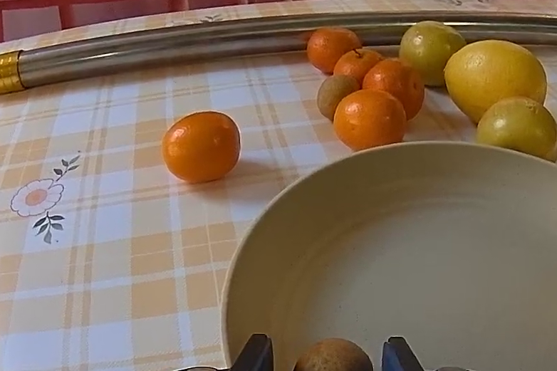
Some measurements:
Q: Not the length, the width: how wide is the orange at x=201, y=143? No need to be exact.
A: about 4 cm
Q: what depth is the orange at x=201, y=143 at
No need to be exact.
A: about 25 cm
